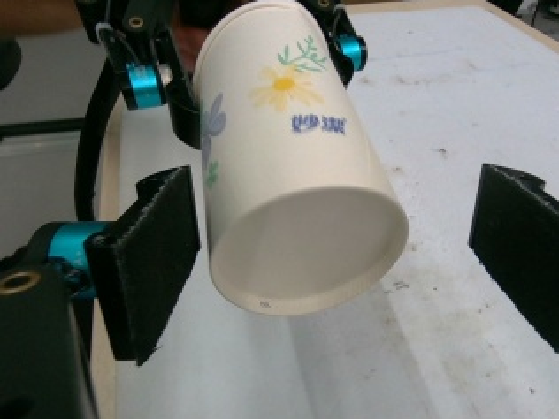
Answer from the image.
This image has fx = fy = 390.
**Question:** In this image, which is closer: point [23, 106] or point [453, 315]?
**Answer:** Point [453, 315].

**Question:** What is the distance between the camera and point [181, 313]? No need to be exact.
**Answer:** Somewhere near 22 centimetres.

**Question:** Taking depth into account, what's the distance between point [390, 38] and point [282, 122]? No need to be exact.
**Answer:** Best guess: 44 centimetres.

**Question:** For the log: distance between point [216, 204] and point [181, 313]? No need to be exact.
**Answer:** approx 14 centimetres

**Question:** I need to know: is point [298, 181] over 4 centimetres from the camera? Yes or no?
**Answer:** Yes.

